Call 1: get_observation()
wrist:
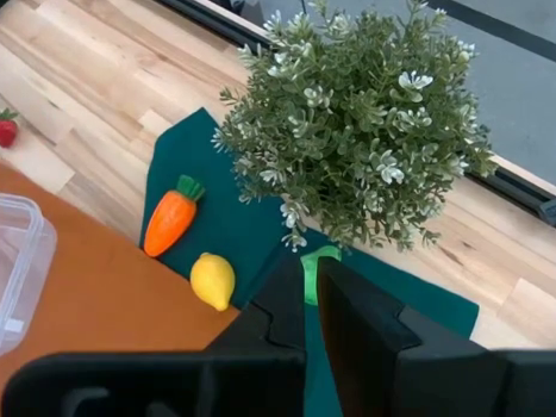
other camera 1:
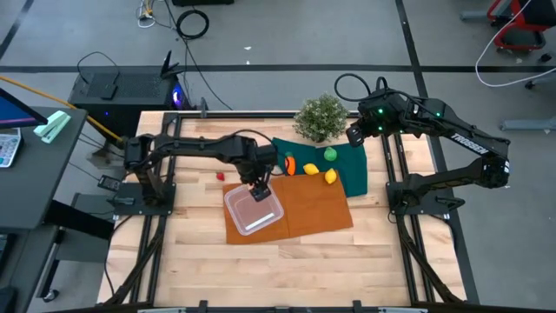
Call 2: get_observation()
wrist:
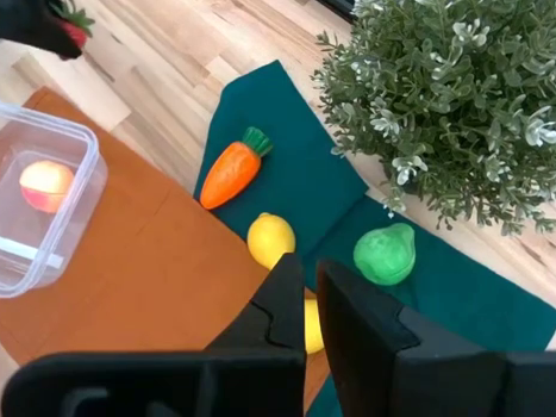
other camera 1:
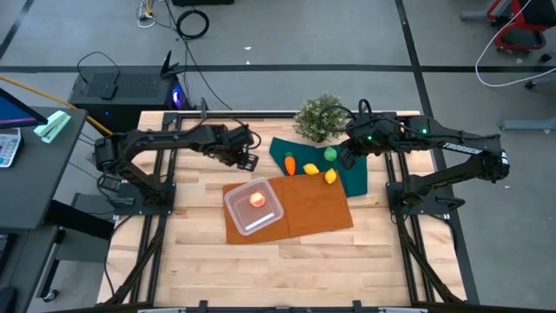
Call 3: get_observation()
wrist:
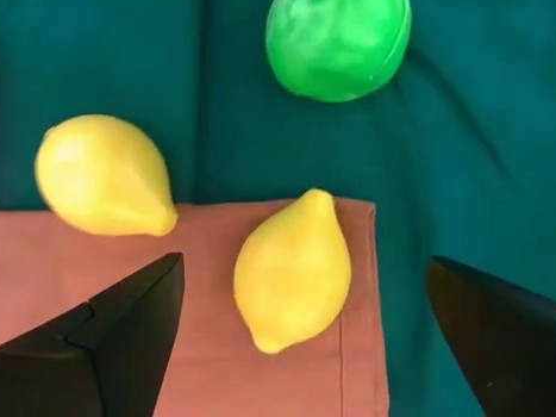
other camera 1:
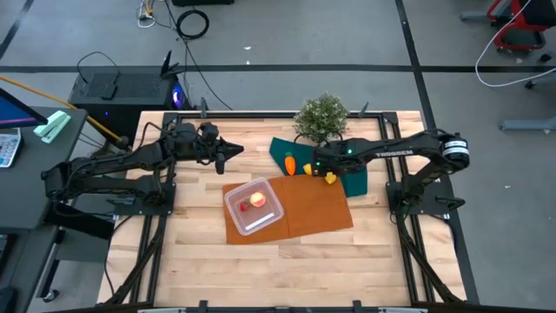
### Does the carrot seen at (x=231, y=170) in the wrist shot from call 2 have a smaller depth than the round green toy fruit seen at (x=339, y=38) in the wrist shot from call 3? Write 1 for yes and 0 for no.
0

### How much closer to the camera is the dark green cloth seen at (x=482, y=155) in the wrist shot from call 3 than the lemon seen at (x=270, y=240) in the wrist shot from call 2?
187 mm

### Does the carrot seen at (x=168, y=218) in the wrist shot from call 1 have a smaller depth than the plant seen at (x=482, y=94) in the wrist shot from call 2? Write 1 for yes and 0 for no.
0

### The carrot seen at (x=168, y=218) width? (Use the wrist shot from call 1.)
41 mm

